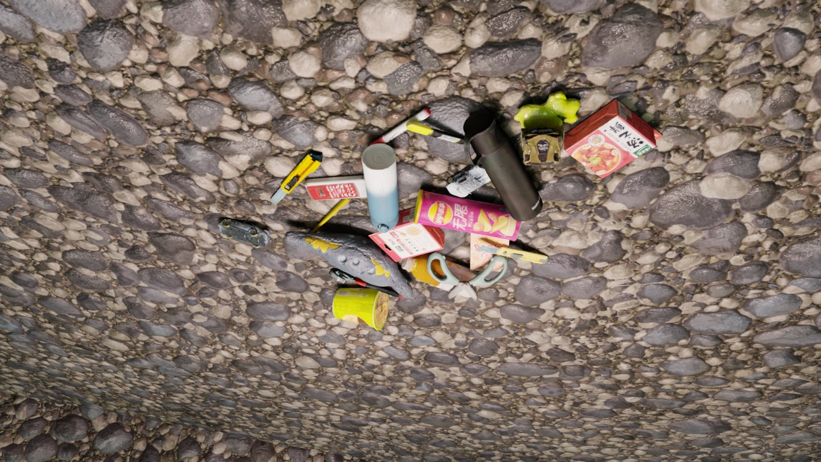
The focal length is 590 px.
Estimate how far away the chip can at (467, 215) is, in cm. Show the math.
Opposite edges: (415, 206), (519, 225)
True size parallel to the image plane ≈ 21.6 cm
Size in the image = √((519 - 415)² + (225 - 206)²) = 106 px
Distance = focal length · true size / size in the image = 590 · 21.6 / 106 = 120.2 cm
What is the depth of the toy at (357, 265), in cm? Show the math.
Opposite edges: (286, 232), (413, 291)
True size parallel to the image plane ≈ 32.4 cm
Size in the image = √((413 - 286)² + (291 - 232)²) = 140 px
Distance = focal length · true size / size in the image = 590 · 32.4 / 140 = 136.5 cm
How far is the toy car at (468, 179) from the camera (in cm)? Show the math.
Opposite edges: (449, 192), (485, 170)
True size parallel to the image plane ≈ 8.3 cm
Size in the image = √((485 - 449)² + (192 - 170)²) = 42 px
Distance = focal length · true size / size in the image = 590 · 8.3 / 42 = 116.6 cm
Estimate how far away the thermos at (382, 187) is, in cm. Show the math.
Opposite edges: (375, 143), (387, 231)
True size parallel to the image plane ≈ 17.4 cm
Size in the image = √((387 - 375)² + (231 - 143)²) = 89 px
Distance = focal length · true size / size in the image = 590 · 17.4 / 89 = 115.3 cm
